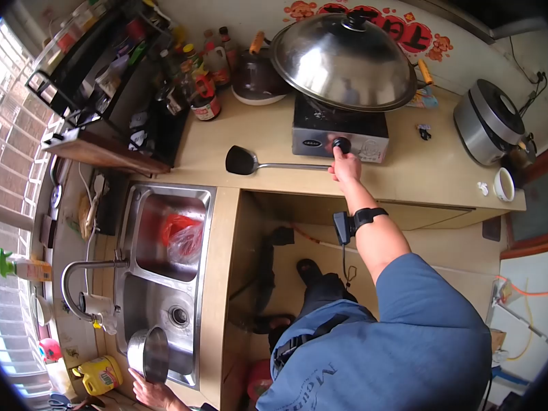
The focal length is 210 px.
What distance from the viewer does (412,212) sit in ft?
2.38

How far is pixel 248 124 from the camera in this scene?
2.291 feet

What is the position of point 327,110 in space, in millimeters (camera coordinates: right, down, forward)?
(158, -279, 563)

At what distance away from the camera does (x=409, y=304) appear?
0.681 feet

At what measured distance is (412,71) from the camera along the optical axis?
0.41m

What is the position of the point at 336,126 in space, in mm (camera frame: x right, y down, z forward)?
(178, -221, 545)

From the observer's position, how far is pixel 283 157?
643 mm

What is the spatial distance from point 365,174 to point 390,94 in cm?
26.5

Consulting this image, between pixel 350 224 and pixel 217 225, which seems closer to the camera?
pixel 350 224

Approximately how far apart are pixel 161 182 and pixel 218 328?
52.2 centimetres

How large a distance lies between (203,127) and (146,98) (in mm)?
281

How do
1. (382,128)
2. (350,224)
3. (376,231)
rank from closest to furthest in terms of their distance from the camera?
(376,231) < (350,224) < (382,128)

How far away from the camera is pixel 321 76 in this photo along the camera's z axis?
454 millimetres

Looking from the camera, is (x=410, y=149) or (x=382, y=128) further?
(x=410, y=149)

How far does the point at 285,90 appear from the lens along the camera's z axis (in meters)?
0.63

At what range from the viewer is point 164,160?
65.2 cm

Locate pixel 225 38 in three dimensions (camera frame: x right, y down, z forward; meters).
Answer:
(-0.175, -0.591, 0.561)

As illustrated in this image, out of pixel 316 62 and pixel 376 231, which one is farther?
pixel 316 62

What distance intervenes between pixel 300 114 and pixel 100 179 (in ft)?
2.30

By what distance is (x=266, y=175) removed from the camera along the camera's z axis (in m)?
0.64

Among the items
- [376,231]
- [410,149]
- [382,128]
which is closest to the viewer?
[376,231]

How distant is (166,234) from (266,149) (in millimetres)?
469

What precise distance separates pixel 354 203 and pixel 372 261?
5.44 inches
